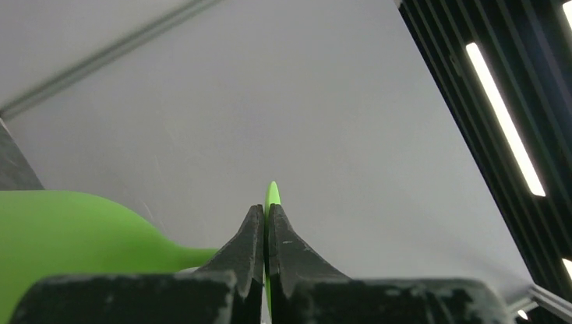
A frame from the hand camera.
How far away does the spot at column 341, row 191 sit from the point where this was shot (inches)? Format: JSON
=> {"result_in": 32.4}
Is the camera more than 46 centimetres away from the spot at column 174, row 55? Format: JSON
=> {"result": true}
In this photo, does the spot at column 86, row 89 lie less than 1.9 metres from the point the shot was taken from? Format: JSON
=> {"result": true}
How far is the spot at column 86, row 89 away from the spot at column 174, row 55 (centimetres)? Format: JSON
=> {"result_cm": 22.2}
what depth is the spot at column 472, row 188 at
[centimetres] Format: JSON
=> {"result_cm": 84.2}
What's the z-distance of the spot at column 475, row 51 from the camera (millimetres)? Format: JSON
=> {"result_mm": 2261}
